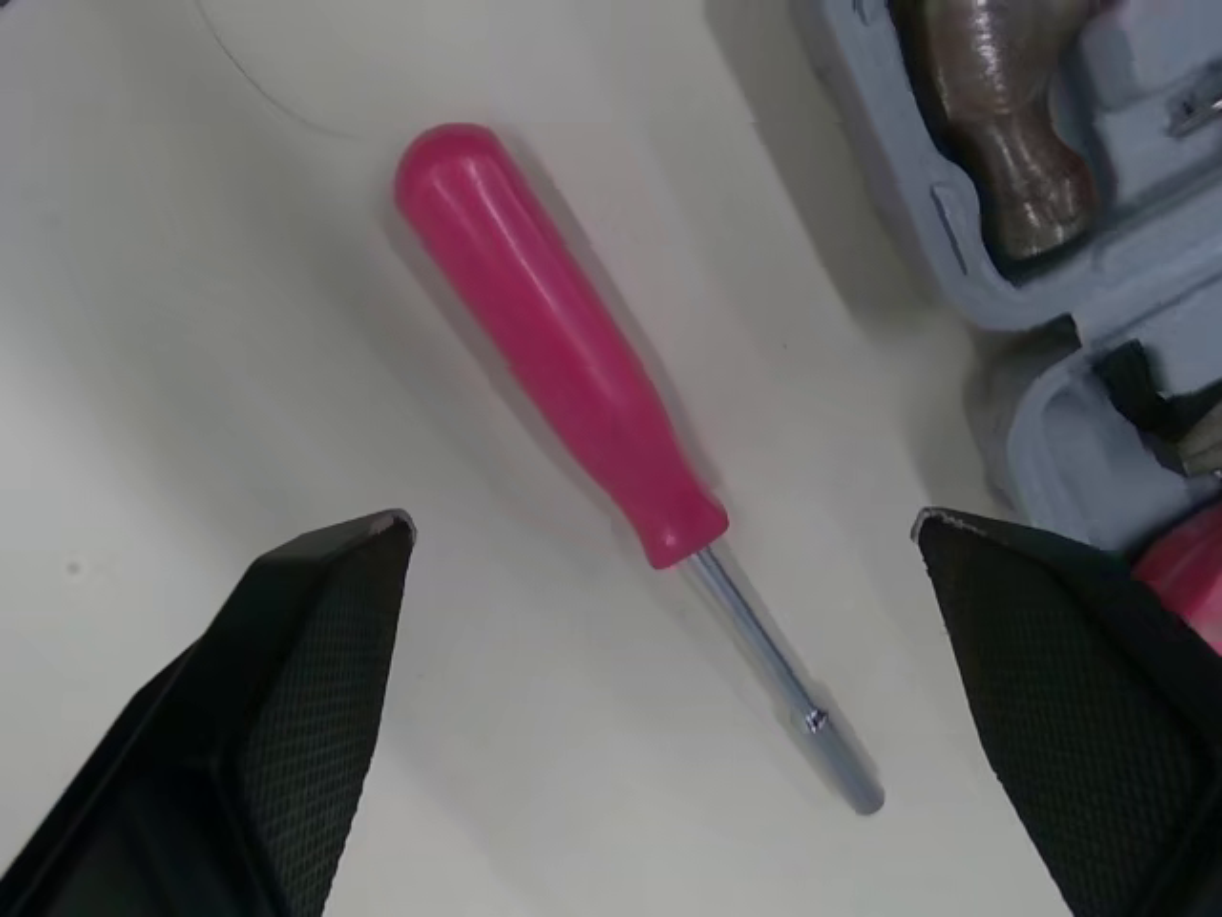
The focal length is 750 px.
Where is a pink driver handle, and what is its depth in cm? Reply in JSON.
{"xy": [464, 195], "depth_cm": 11.5}
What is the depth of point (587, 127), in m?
0.127
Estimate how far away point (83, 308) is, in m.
0.131
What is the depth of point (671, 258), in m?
0.136
